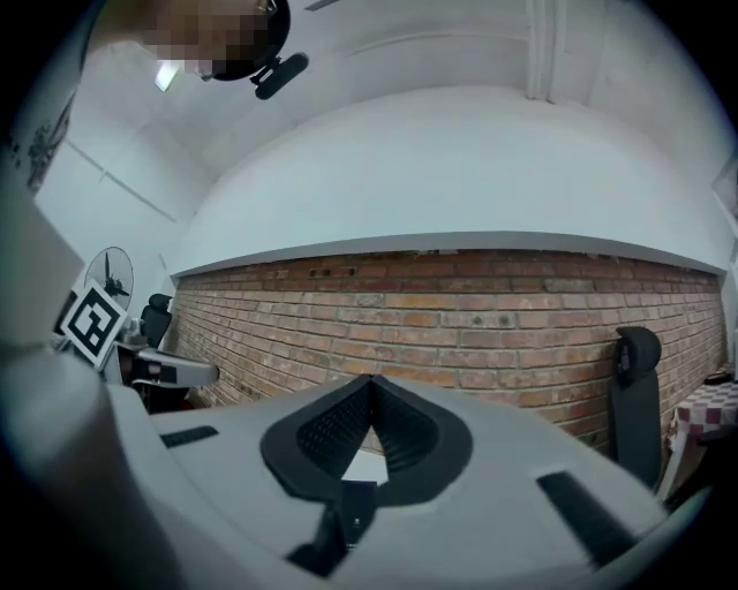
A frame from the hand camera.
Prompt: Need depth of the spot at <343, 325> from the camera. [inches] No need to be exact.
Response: approximately 24 inches

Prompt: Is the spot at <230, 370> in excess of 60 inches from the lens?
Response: no

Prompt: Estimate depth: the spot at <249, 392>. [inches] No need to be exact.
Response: approximately 25 inches

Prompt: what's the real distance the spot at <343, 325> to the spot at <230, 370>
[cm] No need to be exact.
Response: approximately 72 centimetres

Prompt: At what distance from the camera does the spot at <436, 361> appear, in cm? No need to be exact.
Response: approximately 47 centimetres

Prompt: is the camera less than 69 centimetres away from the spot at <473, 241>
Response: yes

